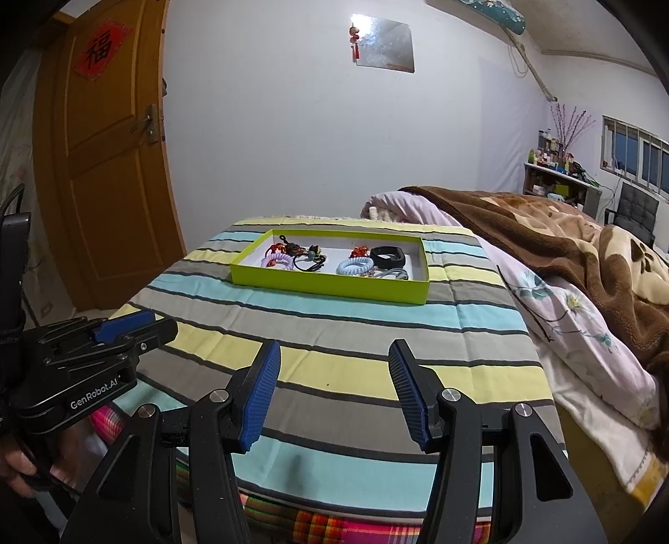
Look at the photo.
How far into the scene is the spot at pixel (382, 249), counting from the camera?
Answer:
Approximately 0.431 m
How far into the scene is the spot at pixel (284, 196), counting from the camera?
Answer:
Approximately 1.408 m
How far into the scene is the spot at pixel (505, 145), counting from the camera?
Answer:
Approximately 1.566 m
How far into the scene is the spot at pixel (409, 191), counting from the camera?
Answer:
Approximately 0.847 m
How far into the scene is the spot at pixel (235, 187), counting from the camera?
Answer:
Approximately 1.310 m
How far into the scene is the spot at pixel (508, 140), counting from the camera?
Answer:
Approximately 1.551 m
